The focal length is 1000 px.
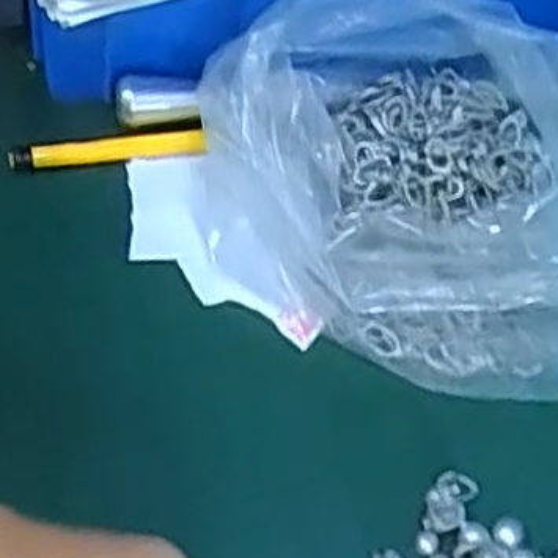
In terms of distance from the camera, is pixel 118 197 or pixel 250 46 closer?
pixel 250 46

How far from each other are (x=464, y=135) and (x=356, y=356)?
0.10 m

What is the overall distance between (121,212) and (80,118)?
48 mm

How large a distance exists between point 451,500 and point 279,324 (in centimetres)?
8.8

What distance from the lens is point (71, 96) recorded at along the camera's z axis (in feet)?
1.36

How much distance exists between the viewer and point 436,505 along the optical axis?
1.125 ft

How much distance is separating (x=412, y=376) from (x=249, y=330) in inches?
2.45

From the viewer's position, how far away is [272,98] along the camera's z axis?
365mm

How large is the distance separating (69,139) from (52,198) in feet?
0.09

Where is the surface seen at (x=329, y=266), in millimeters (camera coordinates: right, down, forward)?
(18, -5, 373)

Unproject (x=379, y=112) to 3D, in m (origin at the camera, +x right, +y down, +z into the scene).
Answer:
(0.041, -0.069, 0.407)

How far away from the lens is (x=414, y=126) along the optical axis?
1.310 ft

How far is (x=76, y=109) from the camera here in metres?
0.42

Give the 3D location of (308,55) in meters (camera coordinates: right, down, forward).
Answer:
(0.012, -0.088, 0.389)

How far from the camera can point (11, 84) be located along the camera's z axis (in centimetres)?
43.0

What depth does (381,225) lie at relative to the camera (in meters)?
0.37

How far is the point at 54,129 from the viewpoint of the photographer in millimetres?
409

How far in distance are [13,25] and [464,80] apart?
0.20 meters

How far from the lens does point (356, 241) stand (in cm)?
36.9
